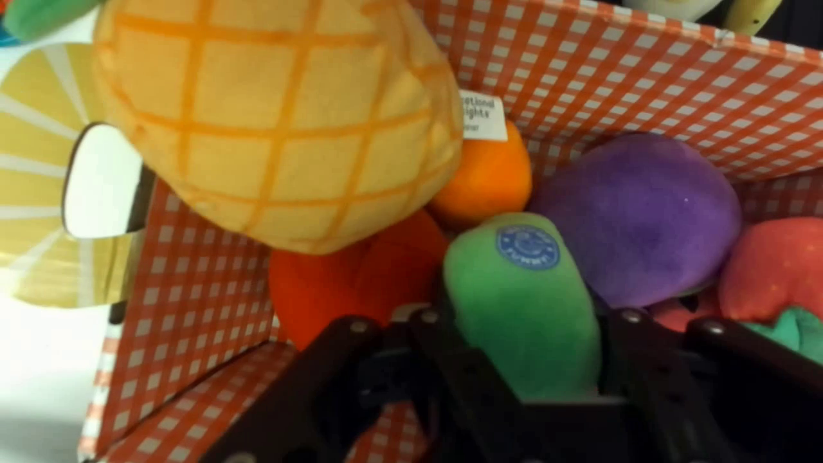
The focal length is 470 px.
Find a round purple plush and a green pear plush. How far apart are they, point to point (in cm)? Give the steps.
Round purple plush: pixel (641, 206), depth: about 17.1 cm
Green pear plush: pixel (521, 299), depth: about 12.6 cm
Gap across the image: about 6.0 cm
Depth gap = 17.1 - 12.6 = 4.5 cm
Straight-line distance = sqrt(gap across the image^2 + depth gap^2) = sqrt(6.0^2 + 4.5^2) = 7.5 cm
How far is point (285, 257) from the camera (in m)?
0.16
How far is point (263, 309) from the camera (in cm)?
23.0
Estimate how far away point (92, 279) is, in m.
0.15
